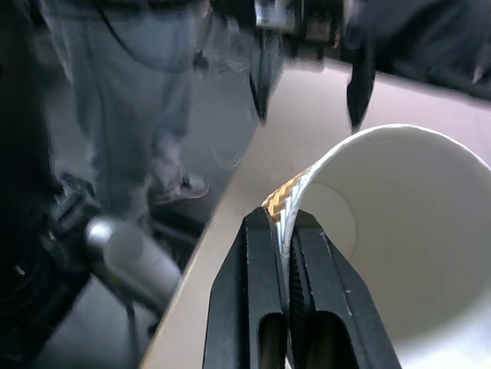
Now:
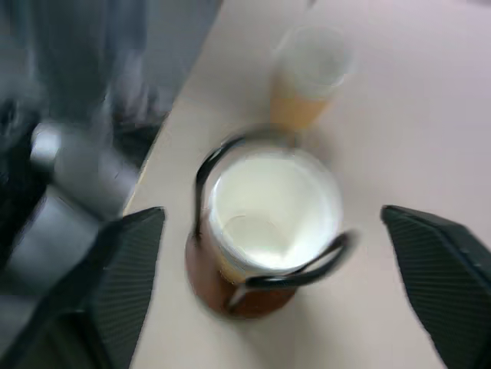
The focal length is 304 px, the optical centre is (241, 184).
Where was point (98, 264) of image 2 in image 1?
on the gripper
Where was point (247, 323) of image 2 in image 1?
out of view
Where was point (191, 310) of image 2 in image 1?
out of view
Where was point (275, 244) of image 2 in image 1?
hidden
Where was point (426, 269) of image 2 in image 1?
on the gripper
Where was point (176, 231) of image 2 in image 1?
hidden
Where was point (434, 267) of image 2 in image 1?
on the gripper
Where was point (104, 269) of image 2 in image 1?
on the gripper
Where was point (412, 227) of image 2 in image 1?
on the gripper
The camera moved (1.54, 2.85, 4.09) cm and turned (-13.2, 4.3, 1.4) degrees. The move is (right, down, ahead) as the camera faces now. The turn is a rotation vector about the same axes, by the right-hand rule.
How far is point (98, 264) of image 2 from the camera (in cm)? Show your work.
Match in image 1: it moves with the camera, so can't triangulate
Estimated depth ~ 6.4 cm
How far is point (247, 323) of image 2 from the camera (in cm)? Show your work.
Match in image 1: out of view, so can't triangulate
Estimated depth ~ 24.3 cm
